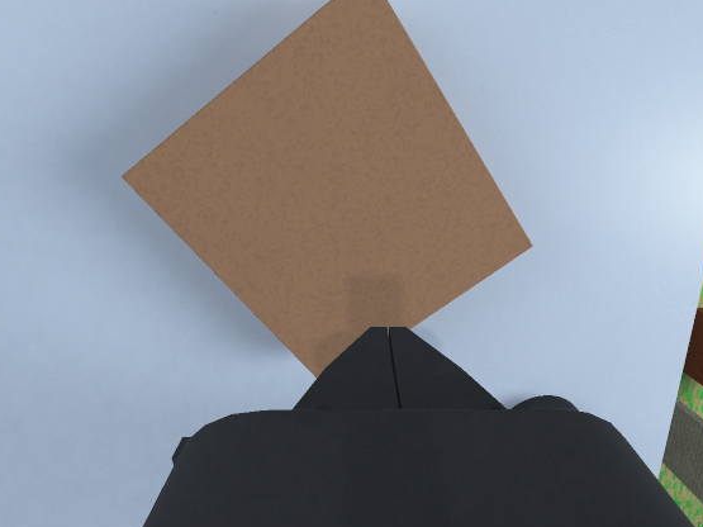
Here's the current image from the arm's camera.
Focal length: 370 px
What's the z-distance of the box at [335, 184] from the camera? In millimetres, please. 231 mm
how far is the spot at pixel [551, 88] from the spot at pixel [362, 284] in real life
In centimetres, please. 19.7 cm
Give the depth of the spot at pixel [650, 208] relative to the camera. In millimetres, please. 288 mm
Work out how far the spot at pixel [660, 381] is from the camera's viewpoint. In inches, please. 13.6 in
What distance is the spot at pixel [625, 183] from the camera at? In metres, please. 0.281 m
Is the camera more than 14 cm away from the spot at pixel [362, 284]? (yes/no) yes
